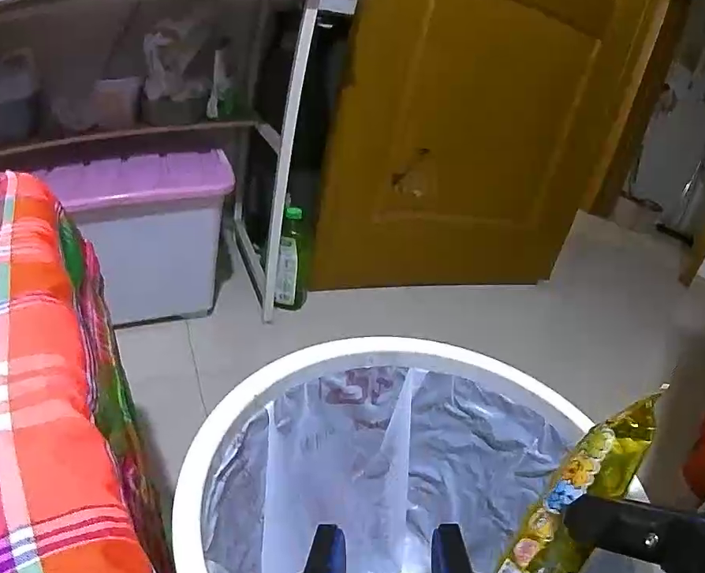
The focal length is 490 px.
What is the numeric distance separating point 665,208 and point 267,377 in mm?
3359

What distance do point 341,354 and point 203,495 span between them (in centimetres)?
12.1

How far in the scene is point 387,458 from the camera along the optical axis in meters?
0.322

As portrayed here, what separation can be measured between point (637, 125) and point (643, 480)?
223.6 centimetres

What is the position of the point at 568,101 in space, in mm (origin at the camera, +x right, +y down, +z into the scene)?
(554, -533, 1158)

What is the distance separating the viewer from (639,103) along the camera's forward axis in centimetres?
223.6

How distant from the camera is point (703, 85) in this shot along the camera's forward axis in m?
2.327

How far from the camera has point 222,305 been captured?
1113 millimetres

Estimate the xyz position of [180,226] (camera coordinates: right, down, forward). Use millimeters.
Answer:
(-333, -129, 907)

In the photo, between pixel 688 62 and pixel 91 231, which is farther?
pixel 688 62

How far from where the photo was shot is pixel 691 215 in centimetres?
278.9

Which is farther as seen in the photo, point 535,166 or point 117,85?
point 535,166

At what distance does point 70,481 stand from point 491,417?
0.822 feet

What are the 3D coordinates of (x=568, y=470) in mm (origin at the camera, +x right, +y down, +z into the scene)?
(85, 69, 167)

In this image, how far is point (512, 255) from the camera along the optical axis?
1.402 metres

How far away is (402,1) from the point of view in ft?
2.900

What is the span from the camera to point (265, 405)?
0.809ft

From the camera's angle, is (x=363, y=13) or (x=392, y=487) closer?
(x=392, y=487)

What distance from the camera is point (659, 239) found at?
8.545ft

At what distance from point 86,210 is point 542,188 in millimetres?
1142

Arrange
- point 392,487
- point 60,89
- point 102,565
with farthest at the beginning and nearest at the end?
point 60,89 → point 392,487 → point 102,565

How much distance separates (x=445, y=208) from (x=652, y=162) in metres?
2.145

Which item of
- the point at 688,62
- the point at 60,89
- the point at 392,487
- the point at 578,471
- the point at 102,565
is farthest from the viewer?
the point at 688,62
